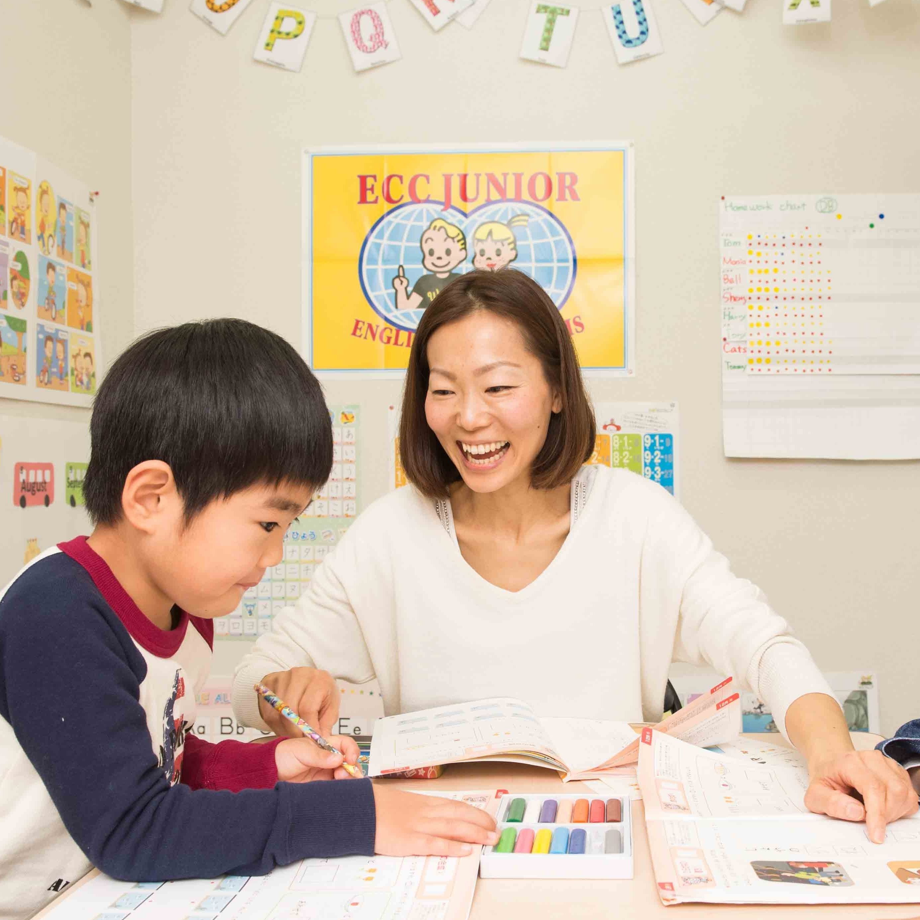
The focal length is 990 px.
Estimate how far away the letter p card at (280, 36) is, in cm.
236.7
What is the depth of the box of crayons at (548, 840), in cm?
76.8
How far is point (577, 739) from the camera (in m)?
1.04
